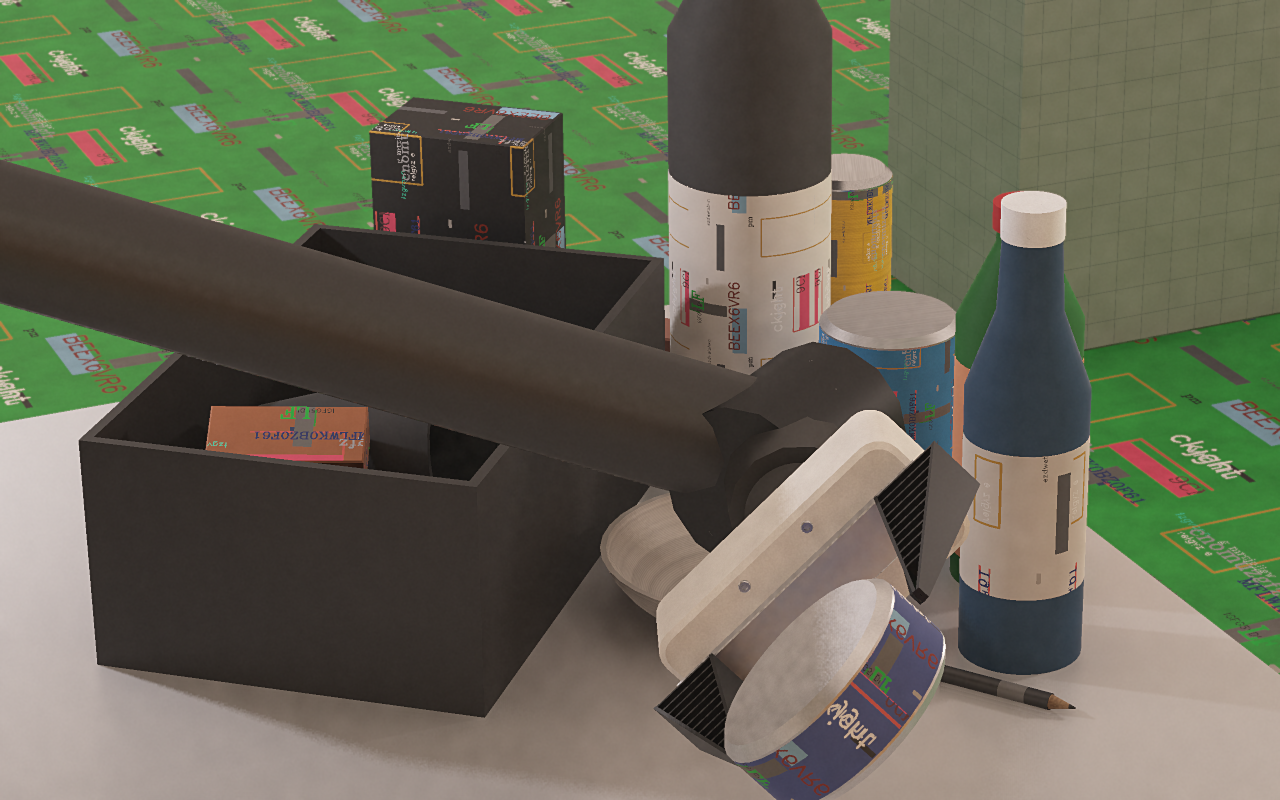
closer one? the bottle at pixel 1026,458 / the can at pixel 835,692
A: the bottle
B: the can
B
In the real world, how wide is the bottle at pixel 1026,458?
A: 0.11m
B: 0.06m
B
The bottle at pixel 1026,458: how long?
A: 0.10m
B: 0.37m
C: 0.24m
D: 0.15m
C
